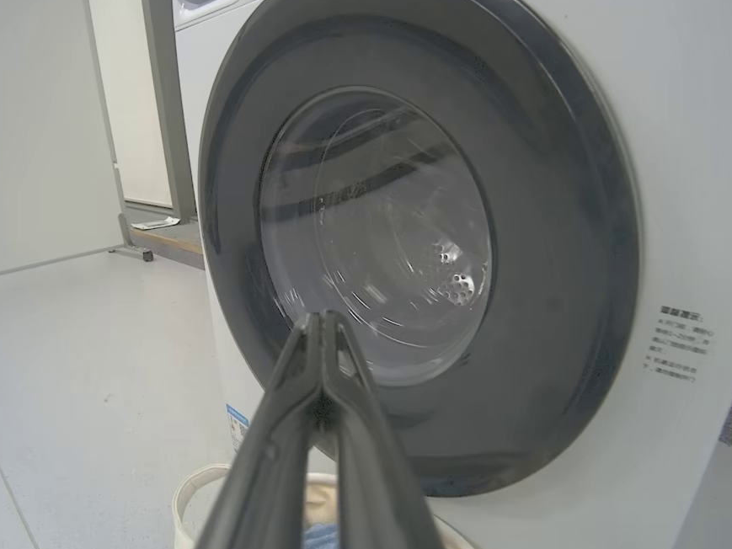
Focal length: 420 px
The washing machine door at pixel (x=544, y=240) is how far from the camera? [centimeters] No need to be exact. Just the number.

29

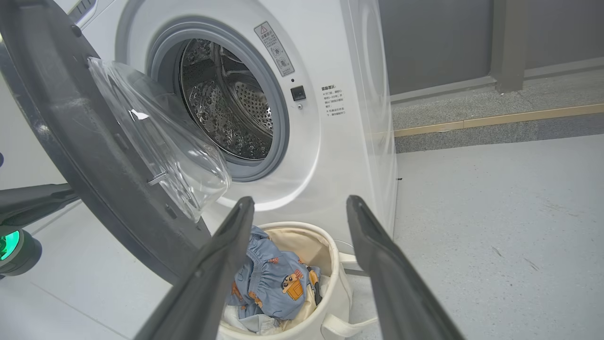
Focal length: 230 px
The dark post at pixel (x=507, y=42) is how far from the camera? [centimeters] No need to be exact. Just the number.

89

